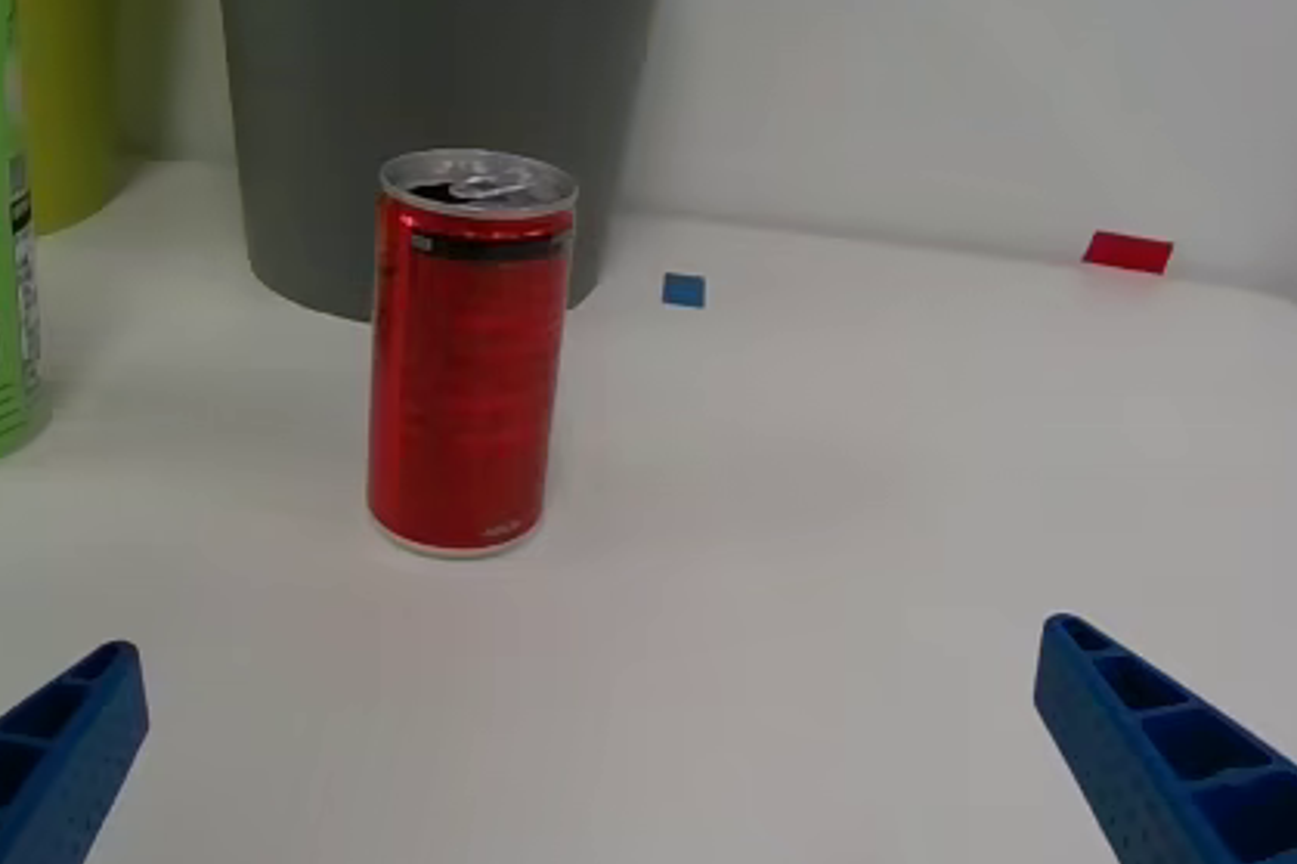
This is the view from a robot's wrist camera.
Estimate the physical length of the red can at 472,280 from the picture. about 11.2 cm
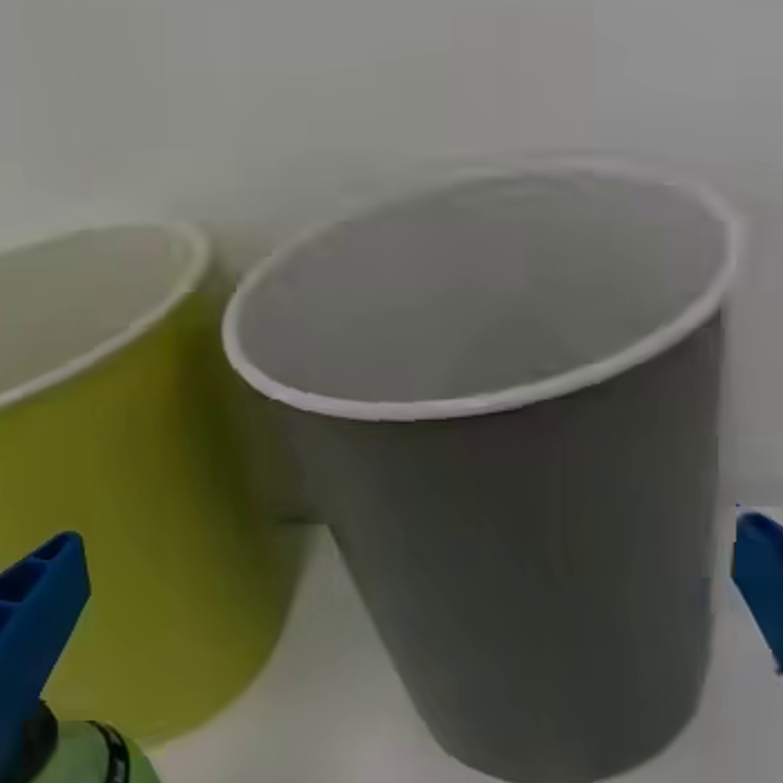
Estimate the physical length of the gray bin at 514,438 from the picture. about 27.8 cm
